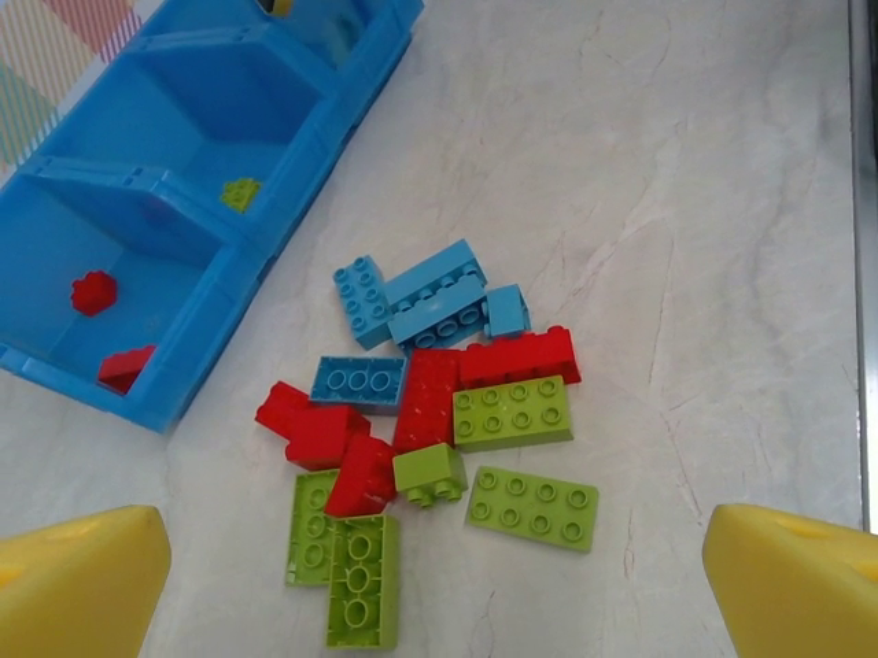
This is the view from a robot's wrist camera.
Operator: What's the minimum gripper opening that fits around the small studded brick at [511, 411], in centimetres?
Robot: 3.4 centimeters
Operator: If I'm looking through this camera, how far away is the pale veined tabletop at [686, 206], in centimetres?
Robot: 34.0 centimeters
Operator: Before I go further, how long is the small studded brick at [511, 411], in centimetres?
Robot: 6.3 centimeters
Operator: How far off is the bright blue moulded plastic tray at [227, 322] from whoever took this picture, in centimetres?
Robot: 40.9 centimeters
